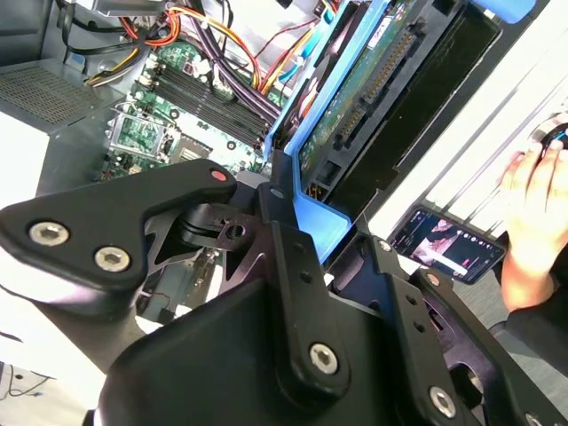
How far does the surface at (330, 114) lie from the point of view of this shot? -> about 13.9cm
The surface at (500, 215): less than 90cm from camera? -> yes
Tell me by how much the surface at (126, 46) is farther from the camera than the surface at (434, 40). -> about 25.3cm
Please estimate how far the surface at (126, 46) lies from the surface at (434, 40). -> about 34.9cm
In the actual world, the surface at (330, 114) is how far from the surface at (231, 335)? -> about 10.0cm
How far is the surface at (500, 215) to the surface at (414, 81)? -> about 45.4cm
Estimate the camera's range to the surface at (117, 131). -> about 40.2cm
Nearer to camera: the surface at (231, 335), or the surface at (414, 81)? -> the surface at (231, 335)
